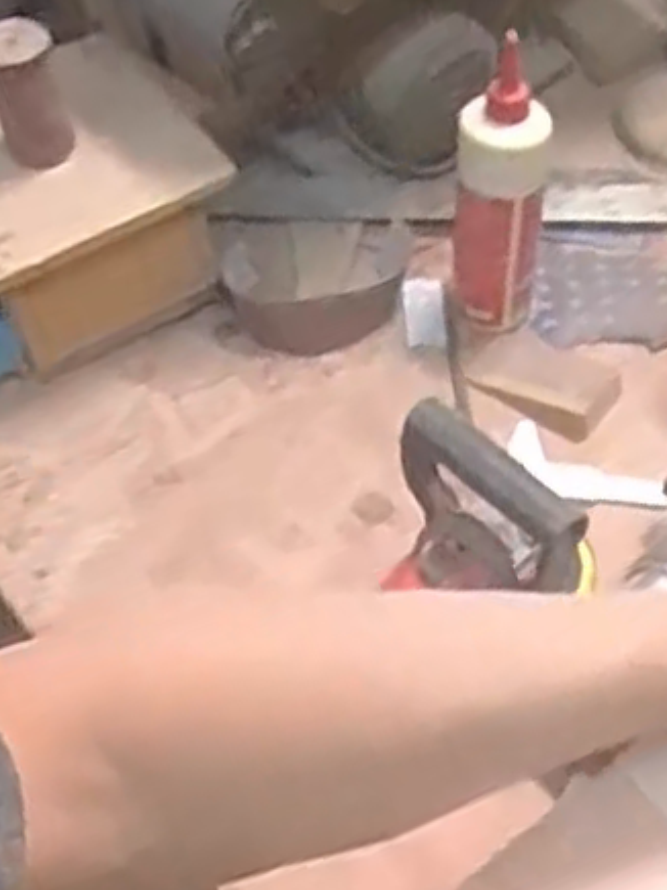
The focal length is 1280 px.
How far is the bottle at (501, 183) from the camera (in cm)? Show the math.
Endpoints: (508, 31), (497, 334)
Physical size ≈ 22.9 cm
Size in pixels = sqrt((508 - 497)^2 + (334 - 31)^2) = 303 px
Depth = focal length * physical size / size in pixels = 1280 * 22.9 / 303 = 96.7 cm
